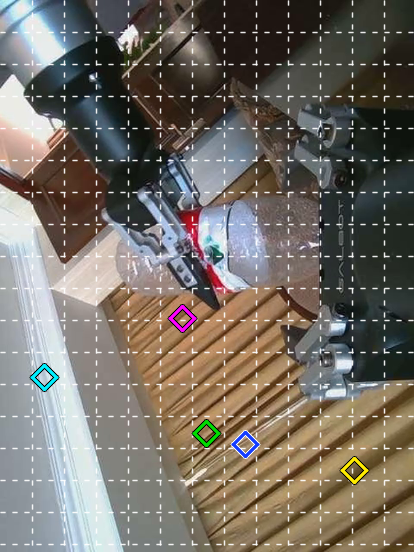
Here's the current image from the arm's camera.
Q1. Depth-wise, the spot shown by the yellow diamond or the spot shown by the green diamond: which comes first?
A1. Measured from the camera, the closer of the spot shown by the yellow diamond and the spot shown by the green diamond is the spot shown by the yellow diamond.

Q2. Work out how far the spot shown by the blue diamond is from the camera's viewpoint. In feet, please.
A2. The range from the camera to the spot shown by the blue diamond is 7.0 feet.

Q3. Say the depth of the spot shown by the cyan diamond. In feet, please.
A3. From the viewpoint of this photo, the spot shown by the cyan diamond is 6.5 feet away.

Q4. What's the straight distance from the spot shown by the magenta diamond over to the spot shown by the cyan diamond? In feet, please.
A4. Measured point to point, the spot shown by the magenta diamond and the spot shown by the cyan diamond are 3.6 feet apart.

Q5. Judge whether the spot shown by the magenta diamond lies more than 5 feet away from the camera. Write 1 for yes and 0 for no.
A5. 1

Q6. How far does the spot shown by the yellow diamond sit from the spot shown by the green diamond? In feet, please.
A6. The distance from the spot shown by the green diamond to the spot shown by the yellow diamond is 3.1 feet.

